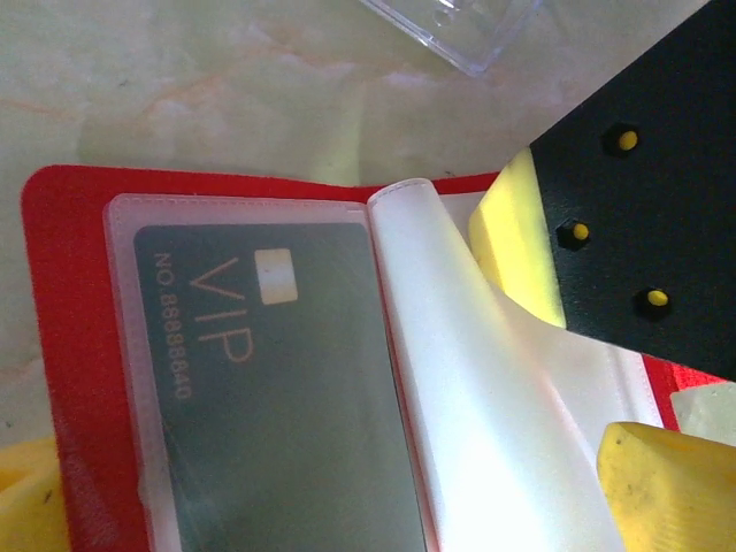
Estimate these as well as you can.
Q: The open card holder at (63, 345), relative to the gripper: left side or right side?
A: left
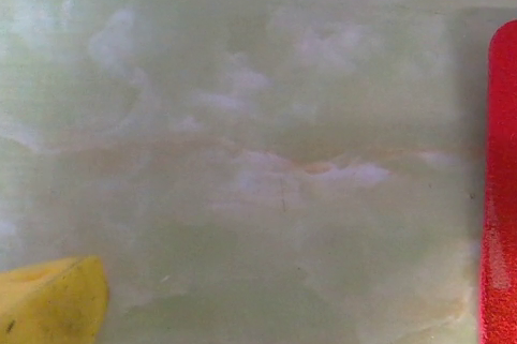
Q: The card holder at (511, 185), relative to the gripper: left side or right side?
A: right
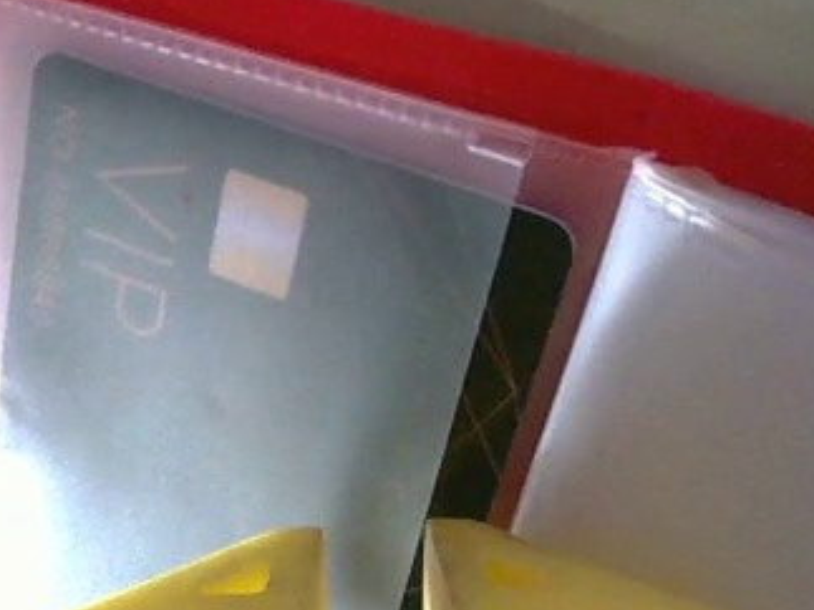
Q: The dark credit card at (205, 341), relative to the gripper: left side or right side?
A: left
